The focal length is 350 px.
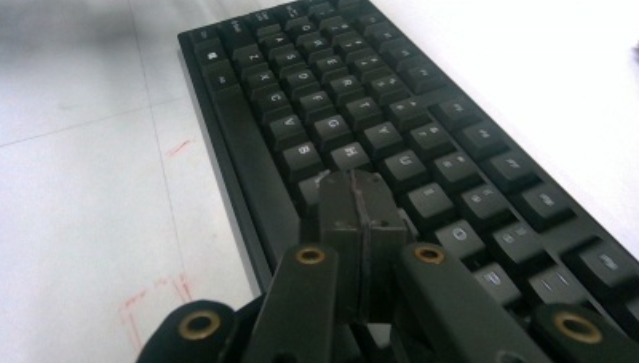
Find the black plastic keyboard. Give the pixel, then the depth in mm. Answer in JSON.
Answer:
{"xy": [363, 109], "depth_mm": 167}

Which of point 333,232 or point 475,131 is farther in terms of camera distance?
point 475,131

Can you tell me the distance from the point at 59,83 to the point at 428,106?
220 mm

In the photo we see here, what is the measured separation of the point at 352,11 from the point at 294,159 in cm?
12.6

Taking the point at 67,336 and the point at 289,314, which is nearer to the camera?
the point at 289,314

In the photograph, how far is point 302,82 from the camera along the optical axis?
0.181 metres

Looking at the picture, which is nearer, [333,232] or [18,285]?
[333,232]

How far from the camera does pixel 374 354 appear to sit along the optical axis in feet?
0.347

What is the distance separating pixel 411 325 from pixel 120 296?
12.2 centimetres

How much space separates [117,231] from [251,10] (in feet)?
0.613

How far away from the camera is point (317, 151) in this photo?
0.161 m

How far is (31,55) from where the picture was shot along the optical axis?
22.8cm

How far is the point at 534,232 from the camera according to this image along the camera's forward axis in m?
0.131

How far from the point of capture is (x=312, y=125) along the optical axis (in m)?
0.164

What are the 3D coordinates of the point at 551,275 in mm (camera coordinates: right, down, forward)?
(79, 32, 118)

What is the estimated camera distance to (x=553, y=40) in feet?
0.770

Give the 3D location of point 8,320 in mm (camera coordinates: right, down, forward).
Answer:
(-121, 54, 134)

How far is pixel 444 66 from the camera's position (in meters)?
0.219
